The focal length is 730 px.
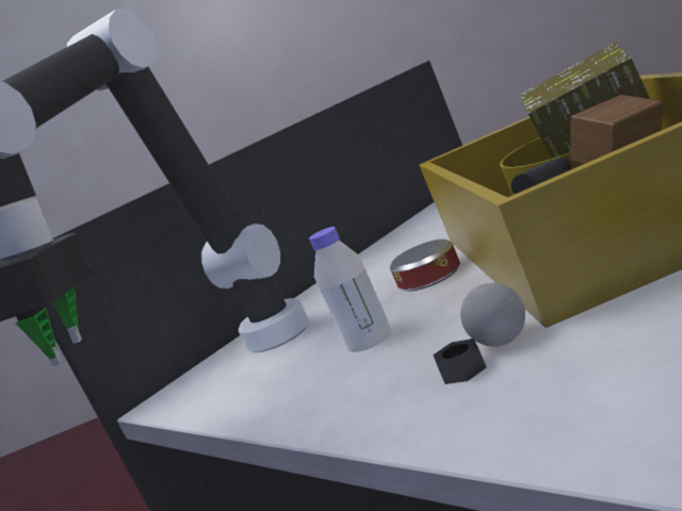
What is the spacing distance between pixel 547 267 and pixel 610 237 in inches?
2.36

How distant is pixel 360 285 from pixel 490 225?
0.156 metres

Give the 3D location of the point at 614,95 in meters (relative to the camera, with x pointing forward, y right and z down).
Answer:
(0.824, 0.309, -0.181)

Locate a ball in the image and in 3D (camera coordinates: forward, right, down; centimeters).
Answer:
[492, 314], at (62.1, 12.9, 5.0)

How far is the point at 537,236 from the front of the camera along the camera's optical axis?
62.8 centimetres

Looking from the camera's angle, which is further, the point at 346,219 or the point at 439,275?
the point at 346,219

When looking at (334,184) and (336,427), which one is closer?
(336,427)

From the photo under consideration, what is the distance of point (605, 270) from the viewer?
0.638 meters

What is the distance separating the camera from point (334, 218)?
3.887 feet

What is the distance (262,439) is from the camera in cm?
67.5

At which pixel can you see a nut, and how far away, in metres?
(460, 364), 0.608 metres

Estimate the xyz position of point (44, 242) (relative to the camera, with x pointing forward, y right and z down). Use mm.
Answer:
(655, -267, -12)

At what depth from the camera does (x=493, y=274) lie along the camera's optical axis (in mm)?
792

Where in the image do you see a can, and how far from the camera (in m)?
(424, 265), 0.877 m

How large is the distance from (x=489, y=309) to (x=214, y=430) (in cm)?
31.2

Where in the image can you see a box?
[580,94]

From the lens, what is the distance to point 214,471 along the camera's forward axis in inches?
39.28

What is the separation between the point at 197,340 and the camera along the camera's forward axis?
1.002 m

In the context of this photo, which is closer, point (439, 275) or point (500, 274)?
point (500, 274)

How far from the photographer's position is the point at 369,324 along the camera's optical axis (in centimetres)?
77.3

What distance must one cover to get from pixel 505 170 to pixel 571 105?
0.340 ft
